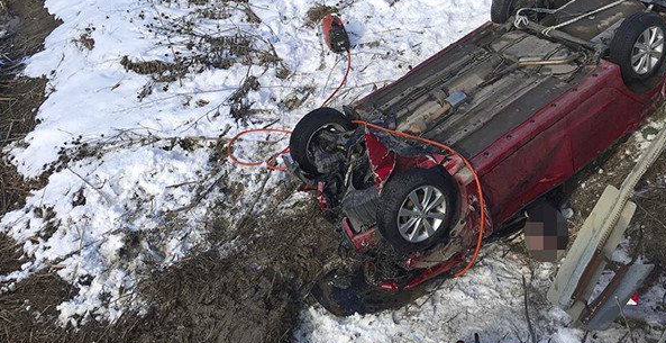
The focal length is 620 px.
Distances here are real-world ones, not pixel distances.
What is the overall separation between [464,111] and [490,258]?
1288 millimetres

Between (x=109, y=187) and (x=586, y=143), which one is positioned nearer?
(x=586, y=143)

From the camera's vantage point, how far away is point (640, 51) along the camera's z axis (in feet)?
17.6

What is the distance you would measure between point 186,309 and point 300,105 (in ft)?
10.2

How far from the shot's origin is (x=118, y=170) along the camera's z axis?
23.1 feet

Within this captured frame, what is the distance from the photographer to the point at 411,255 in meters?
4.83

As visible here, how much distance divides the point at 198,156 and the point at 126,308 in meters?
2.07

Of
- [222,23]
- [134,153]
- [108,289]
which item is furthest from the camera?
[222,23]

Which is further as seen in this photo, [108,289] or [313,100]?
[313,100]

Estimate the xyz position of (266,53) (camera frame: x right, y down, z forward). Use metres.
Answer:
(-0.89, -1.58, 8.40)

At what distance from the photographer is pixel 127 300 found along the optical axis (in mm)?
5770

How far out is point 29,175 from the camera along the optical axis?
7.44 meters

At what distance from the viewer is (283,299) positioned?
5.41 meters

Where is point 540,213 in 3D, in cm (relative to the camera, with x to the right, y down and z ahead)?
(181, 36, 540)

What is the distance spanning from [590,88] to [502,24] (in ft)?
5.21

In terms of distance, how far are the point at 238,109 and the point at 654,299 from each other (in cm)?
499

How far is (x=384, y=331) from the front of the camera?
5035 mm

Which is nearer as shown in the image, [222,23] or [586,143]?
[586,143]

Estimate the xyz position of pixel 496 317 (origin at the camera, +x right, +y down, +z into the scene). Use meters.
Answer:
(1.30, 1.16, 4.91)

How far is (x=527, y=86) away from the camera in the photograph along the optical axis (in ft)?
17.7

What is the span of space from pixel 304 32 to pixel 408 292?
4770 mm

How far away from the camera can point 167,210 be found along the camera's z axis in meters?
6.63

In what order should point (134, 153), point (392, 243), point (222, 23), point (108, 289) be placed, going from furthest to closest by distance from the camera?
point (222, 23), point (134, 153), point (108, 289), point (392, 243)
